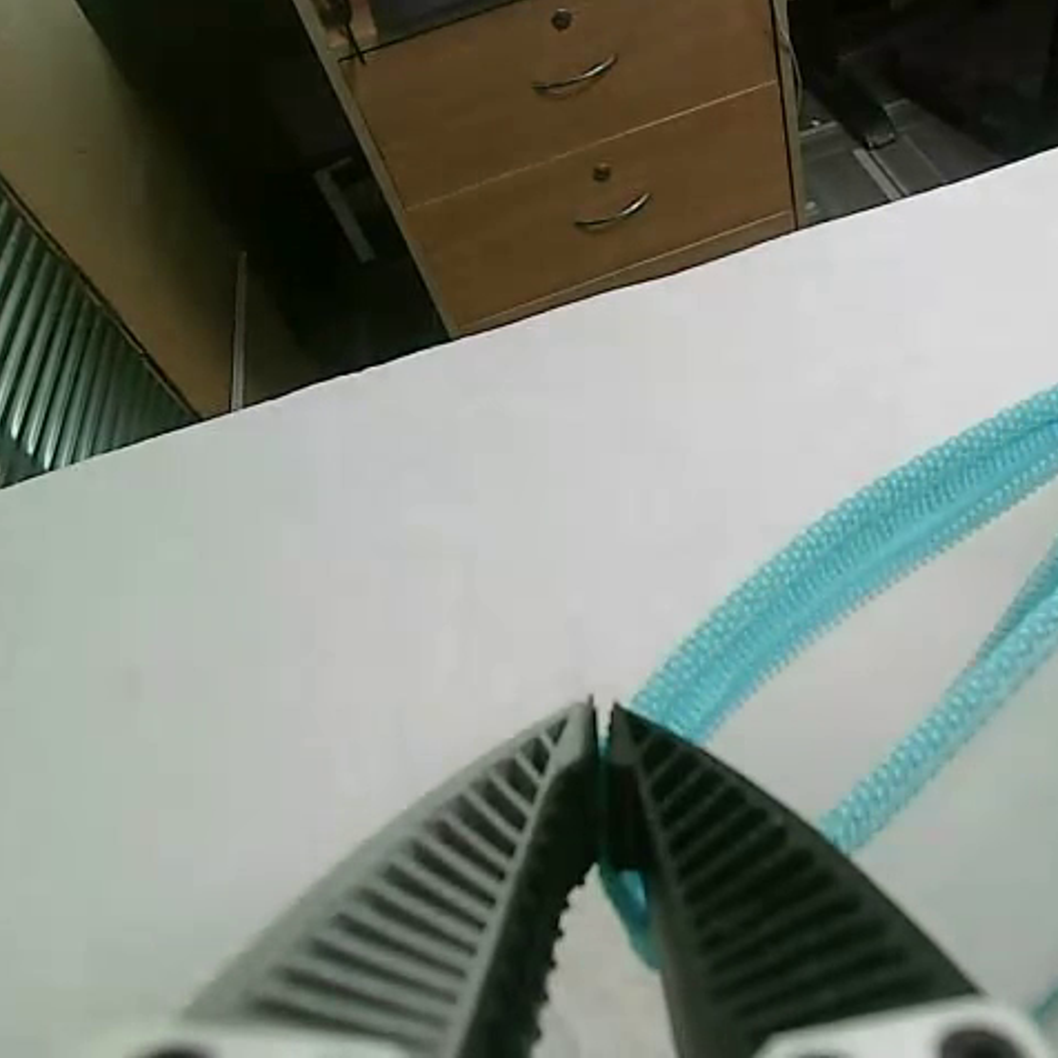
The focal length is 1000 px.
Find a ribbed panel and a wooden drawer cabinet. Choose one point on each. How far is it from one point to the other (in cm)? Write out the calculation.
Ribbed panel: at (34, 350), depth ≈ 119.8 cm
Wooden drawer cabinet: at (503, 163), depth ≈ 156.8 cm
Difference in the image plane ≈ 61.5 cm
Depth difference = 156.8 - 119.8 = 37.0 cm
Straight-line distance = √(difference in the image plane² + depth difference²) = √(61.5² + 37.0²) = 71.8 cm
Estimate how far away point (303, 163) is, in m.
2.481
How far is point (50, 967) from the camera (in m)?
0.431
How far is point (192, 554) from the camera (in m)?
0.582
